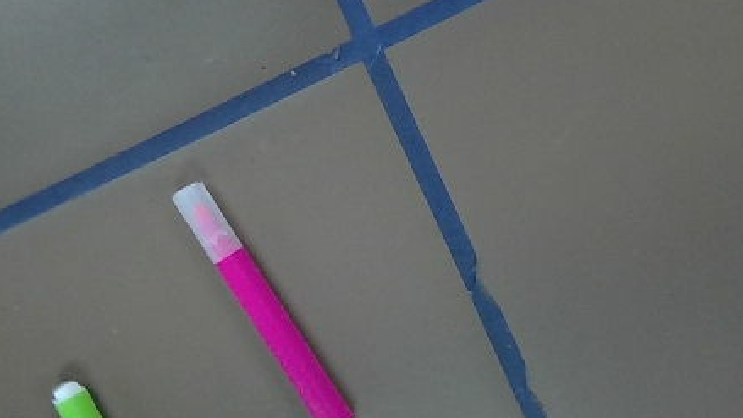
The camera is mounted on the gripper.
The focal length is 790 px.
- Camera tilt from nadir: 7°
